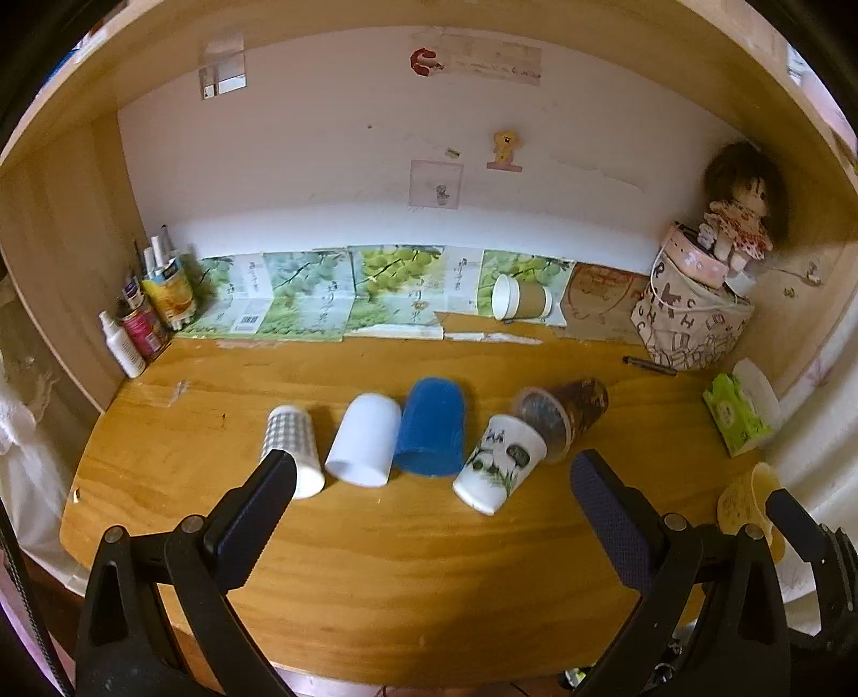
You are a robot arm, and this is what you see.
[request] If this photo were printed on thin paper and viewed from the front, which side would the printed fabric basket near (693, 322) be on, right or left?
[reply] right
[request] Is the strip of image to the left of the brown lidded cup near (567, 416) narrower than the strip to its right?
[reply] no
[request] If you average the pixel positions of the blue cup near (430, 426) and the brown lidded cup near (567, 416), is the result to the right or left of the blue cup near (430, 426)?
[reply] right
[request] Does dragging the printed fabric basket near (693, 322) rightward take it away from the middle of the image?
[reply] yes
[request] If someone pokes the left side of the brown paper cup near (520, 298) from the camera's perspective, does it slide farther or closer with respect to the plain white cup near (364, 440)?
[reply] farther
